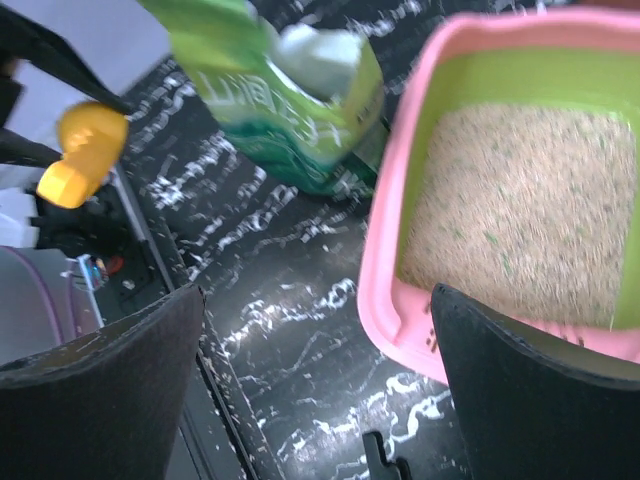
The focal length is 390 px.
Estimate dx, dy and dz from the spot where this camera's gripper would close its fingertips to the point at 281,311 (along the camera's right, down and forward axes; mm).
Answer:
(-55, 70, 372)

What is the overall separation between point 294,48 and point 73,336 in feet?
1.880

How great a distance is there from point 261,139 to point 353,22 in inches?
11.06

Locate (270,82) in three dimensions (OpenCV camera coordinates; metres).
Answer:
(-0.048, -0.145, 0.350)

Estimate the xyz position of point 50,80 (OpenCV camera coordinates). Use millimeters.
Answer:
(-482, -289, 683)

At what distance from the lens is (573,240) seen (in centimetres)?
41.7

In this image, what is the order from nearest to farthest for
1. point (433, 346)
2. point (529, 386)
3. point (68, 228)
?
point (529, 386), point (433, 346), point (68, 228)

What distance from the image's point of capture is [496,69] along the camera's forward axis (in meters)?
0.442

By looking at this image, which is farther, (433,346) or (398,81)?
(398,81)

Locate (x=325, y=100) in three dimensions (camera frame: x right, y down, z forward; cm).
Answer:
(0.1, -12.0, 32.6)

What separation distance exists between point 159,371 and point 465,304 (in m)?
0.090

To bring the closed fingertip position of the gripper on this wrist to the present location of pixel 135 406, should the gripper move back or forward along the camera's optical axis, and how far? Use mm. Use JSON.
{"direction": "back", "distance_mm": 56}

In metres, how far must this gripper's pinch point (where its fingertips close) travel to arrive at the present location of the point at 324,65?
0.249

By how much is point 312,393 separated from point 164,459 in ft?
1.297

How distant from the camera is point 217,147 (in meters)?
0.613

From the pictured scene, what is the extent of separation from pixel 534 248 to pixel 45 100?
0.831m

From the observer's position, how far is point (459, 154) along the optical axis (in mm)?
485

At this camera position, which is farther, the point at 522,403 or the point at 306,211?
the point at 306,211

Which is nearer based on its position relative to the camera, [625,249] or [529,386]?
[529,386]

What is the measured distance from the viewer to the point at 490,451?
0.324ft

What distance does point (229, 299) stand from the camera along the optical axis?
550 millimetres

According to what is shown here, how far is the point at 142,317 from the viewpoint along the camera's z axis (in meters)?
0.107

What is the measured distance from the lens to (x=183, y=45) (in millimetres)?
358

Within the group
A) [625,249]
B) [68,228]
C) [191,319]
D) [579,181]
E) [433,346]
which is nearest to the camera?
[191,319]

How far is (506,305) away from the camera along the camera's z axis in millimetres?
427

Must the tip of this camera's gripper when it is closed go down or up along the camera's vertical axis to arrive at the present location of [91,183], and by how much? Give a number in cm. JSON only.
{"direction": "up", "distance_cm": 5.7}

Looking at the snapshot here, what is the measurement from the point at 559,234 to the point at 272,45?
1.144 ft
